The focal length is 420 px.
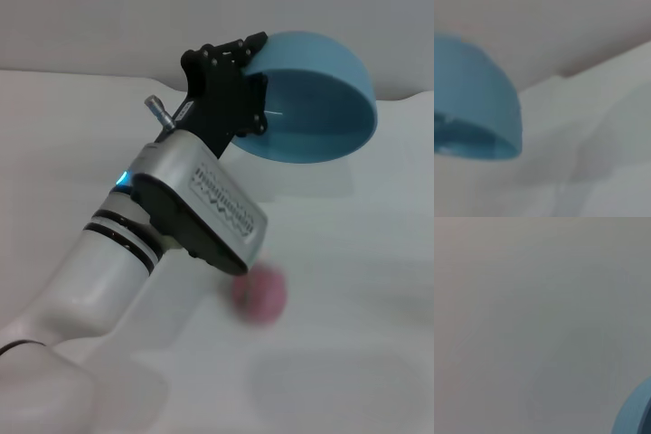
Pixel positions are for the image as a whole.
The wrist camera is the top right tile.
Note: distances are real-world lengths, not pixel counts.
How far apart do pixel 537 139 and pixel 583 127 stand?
98mm

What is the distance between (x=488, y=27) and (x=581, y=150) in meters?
0.224

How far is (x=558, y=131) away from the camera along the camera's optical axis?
57.4cm

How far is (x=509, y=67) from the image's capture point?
668 millimetres

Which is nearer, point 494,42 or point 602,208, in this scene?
point 602,208

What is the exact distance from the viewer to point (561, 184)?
50.1cm

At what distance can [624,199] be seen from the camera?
0.407 metres

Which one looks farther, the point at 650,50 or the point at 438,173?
the point at 438,173

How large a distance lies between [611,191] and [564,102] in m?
0.203

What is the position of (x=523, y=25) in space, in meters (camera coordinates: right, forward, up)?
(-0.026, 0.582, 0.113)

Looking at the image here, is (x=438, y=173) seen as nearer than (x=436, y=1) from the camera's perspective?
No

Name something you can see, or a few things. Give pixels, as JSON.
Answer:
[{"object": "bowl", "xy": [440, 92]}]

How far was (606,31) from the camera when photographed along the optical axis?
0.558 metres

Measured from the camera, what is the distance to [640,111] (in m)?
0.462

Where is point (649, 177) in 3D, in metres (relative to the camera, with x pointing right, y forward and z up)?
(0.103, 0.397, -0.067)

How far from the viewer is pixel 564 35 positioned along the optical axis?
0.582m

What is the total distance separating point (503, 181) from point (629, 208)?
0.262 meters

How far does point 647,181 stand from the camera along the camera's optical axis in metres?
0.397
